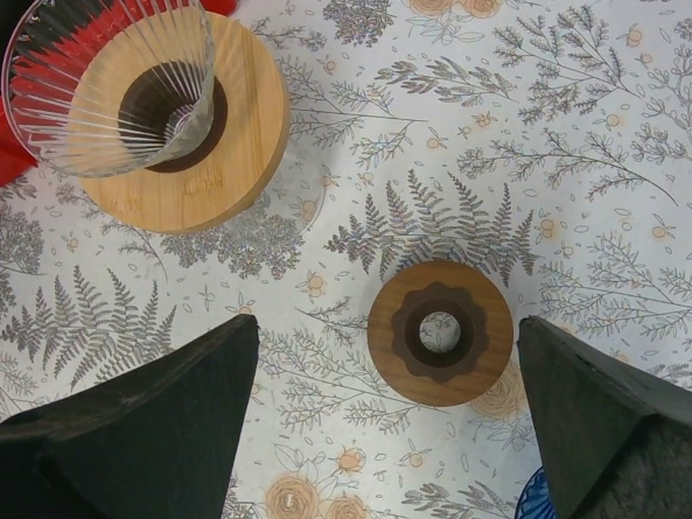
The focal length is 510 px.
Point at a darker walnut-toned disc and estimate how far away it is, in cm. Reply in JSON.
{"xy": [441, 379], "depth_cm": 34.0}
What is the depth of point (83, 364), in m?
0.403
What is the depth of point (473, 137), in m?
0.386
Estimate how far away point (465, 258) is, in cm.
37.5
